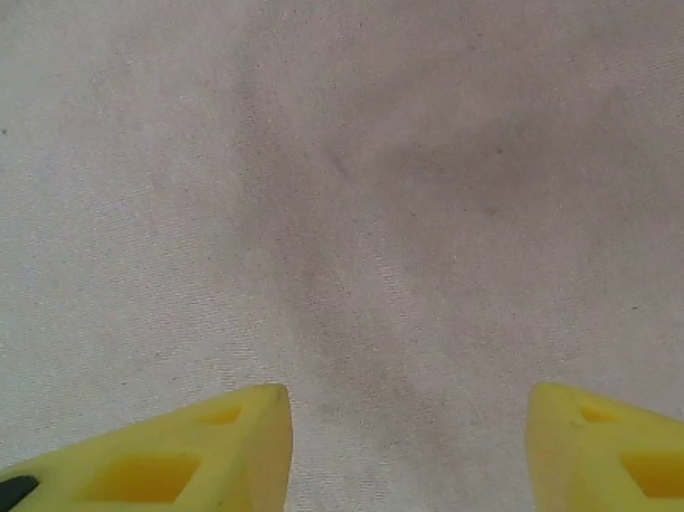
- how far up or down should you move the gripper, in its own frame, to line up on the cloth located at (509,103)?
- 29mm up
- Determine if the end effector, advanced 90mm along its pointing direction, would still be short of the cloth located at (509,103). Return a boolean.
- False
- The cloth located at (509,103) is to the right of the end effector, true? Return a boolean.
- True
